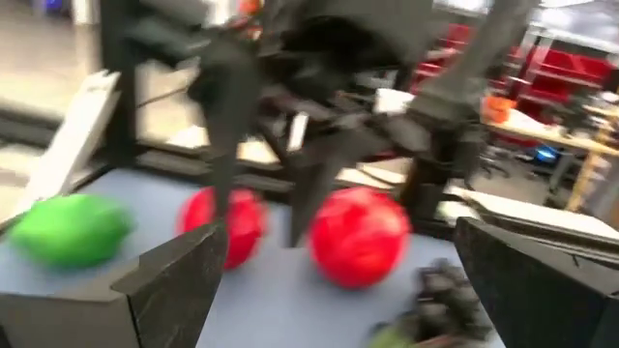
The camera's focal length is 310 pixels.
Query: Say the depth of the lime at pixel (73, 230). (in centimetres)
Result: Around 20.4 cm
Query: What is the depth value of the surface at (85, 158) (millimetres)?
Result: Around 296 mm
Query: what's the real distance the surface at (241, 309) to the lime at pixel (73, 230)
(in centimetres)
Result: Around 12.2 cm
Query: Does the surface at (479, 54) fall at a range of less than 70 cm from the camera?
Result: Yes
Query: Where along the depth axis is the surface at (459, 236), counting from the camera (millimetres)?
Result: Around 105 mm
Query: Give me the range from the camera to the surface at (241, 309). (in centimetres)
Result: Around 22.0 cm
